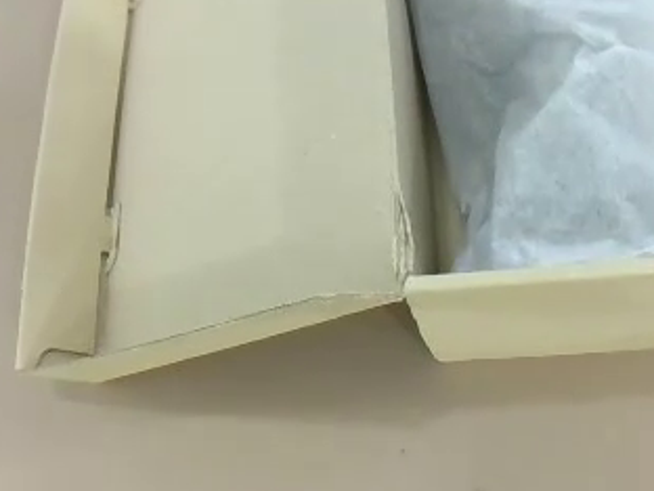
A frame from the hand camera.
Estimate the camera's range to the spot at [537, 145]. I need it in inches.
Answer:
Roughly 10.6 in.
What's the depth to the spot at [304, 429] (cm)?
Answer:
Roughly 34.8 cm.
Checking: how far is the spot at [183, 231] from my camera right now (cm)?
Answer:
Roughly 36.2 cm.
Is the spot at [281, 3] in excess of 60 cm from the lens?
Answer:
No.
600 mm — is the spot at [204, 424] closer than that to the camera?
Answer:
Yes.
